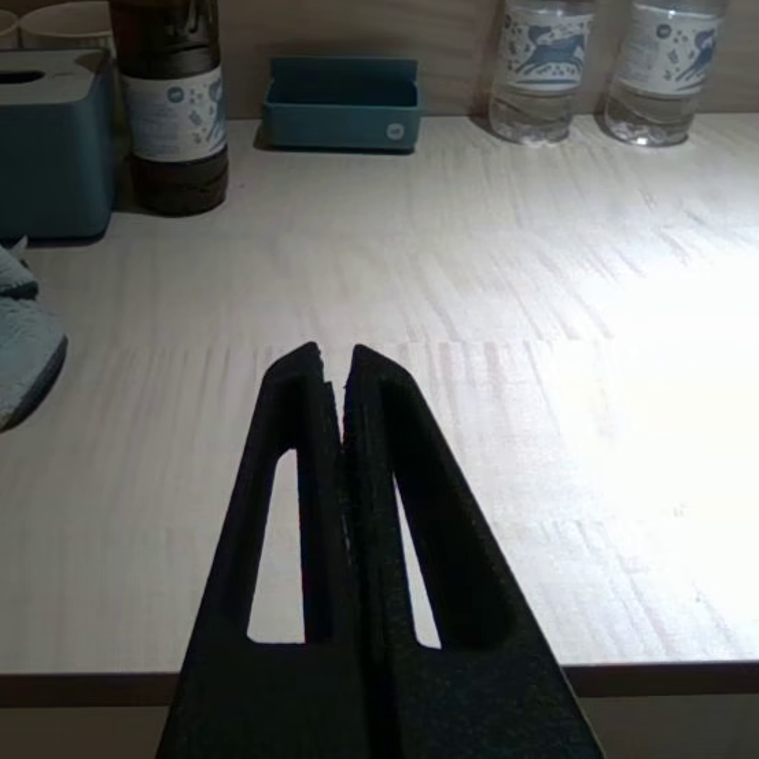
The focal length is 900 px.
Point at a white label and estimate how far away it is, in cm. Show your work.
Position in the image: (170, 106)
Opposite edges: (127, 121), (223, 113)
Apparent size = sqrt((223 - 127)**2 + (121 - 113)**2) = 96 px
Real size ~ 5.9 cm
Distance = focal length * real size / apparent size = 900 * 5.9 / 96 = 55.3 cm
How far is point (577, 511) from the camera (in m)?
0.37
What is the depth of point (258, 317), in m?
0.48
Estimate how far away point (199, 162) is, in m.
0.56
